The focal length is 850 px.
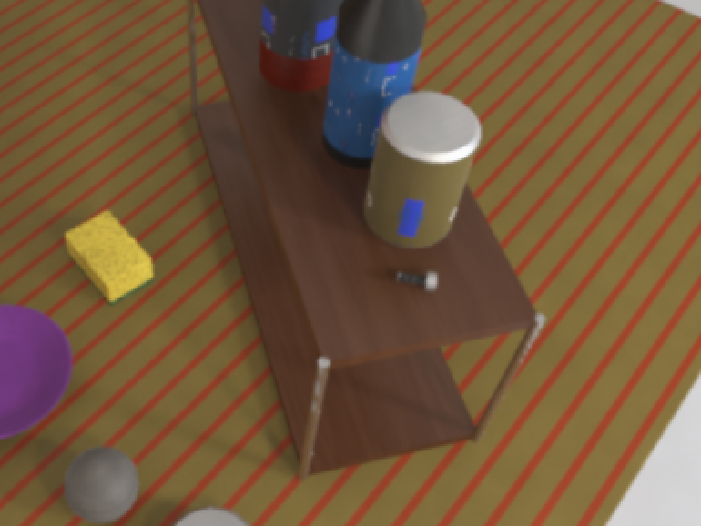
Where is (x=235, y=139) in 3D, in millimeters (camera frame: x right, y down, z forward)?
(-142, -154, 1050)

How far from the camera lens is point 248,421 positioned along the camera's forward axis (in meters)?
0.840

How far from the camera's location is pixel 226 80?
0.819 m

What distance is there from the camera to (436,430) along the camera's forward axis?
0.846m

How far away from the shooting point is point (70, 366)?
2.706ft

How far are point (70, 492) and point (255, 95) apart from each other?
401mm

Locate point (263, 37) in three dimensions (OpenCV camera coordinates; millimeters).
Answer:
(-81, -211, 789)

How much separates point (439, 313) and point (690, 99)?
2.271ft

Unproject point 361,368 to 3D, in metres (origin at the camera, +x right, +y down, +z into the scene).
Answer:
(0.010, 0.107, 0.877)

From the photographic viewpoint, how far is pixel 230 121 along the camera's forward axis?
42.04 inches

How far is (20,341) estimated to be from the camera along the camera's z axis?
2.800 feet

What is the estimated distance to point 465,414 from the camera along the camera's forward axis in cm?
86.1

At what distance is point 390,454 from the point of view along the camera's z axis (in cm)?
83.0

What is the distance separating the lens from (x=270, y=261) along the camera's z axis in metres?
0.944
